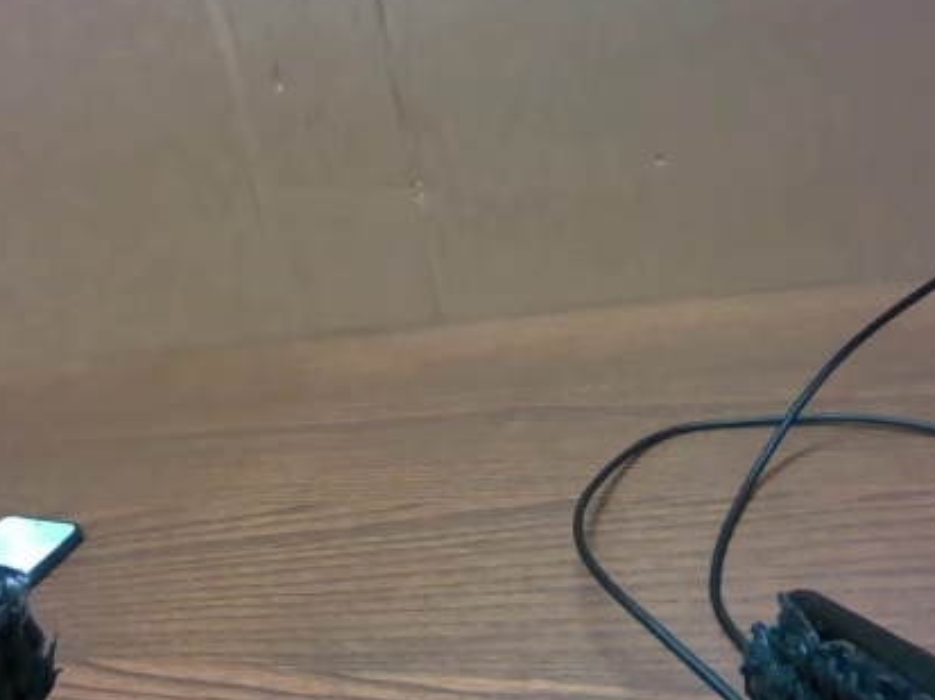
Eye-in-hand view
With 40 cm more along my pointing direction, would I still be short of the phone seen at [23, 542]? Return a boolean.

False

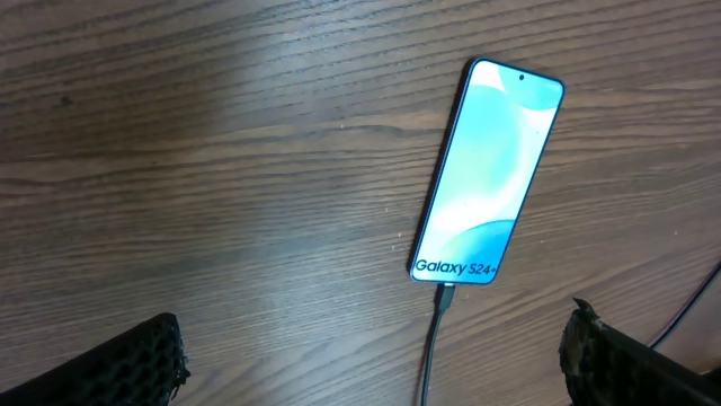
With 7 cm more along my pointing direction, would I still be short of the phone seen at [509, 99]? Return a boolean.

True

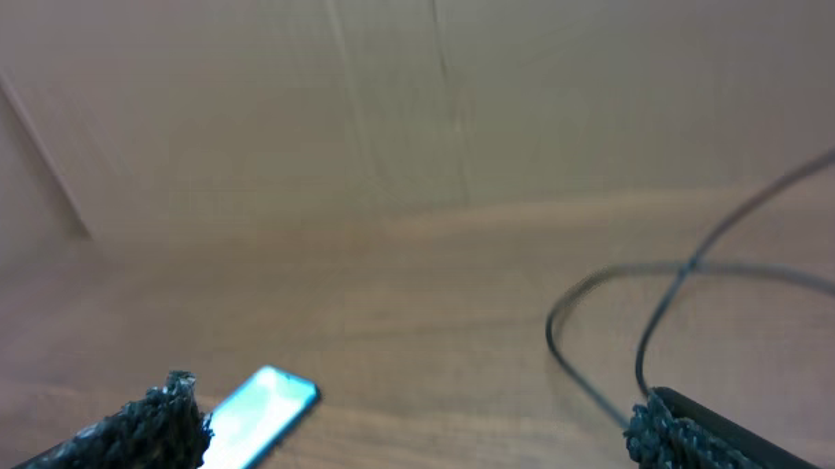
With 8 cm more along my pointing direction, would I still be short of the phone seen at [257, 416]? Return a boolean.

True

